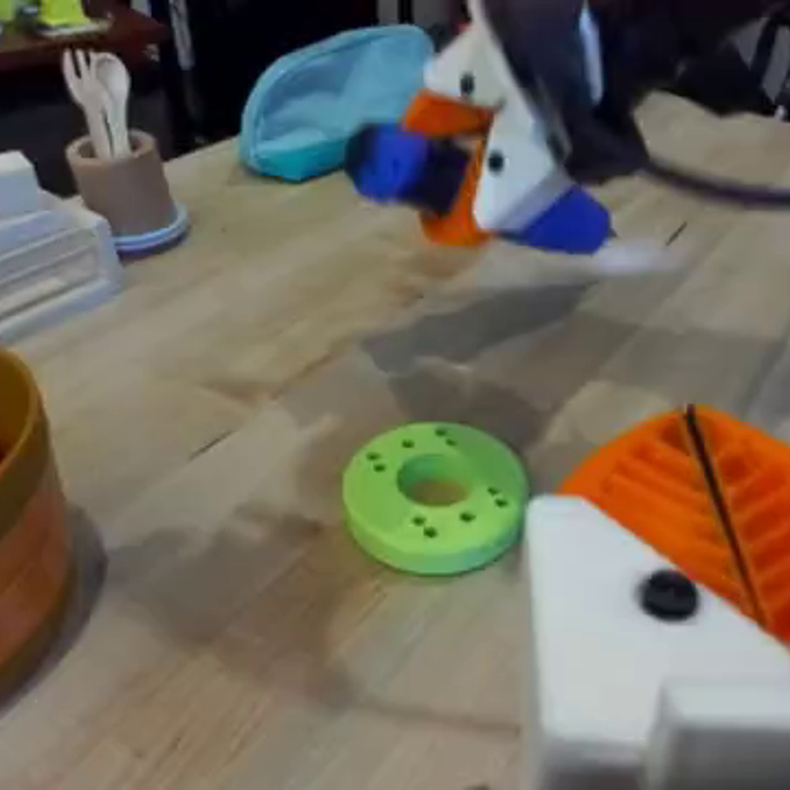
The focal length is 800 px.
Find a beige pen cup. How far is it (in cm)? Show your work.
Position in the image: (126, 194)
Edges: (82, 195), (164, 171)
Span in pixels = √((164 − 82)² + (195 − 171)²) = 85 px
True span ≈ 5.6 cm
Distance from the camera = focal length × true span ÷ span in pixels = 800 × 5.6 ÷ 85 = 52.7 cm
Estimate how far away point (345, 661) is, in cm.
32.3
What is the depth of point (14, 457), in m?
0.264
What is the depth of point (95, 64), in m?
0.552
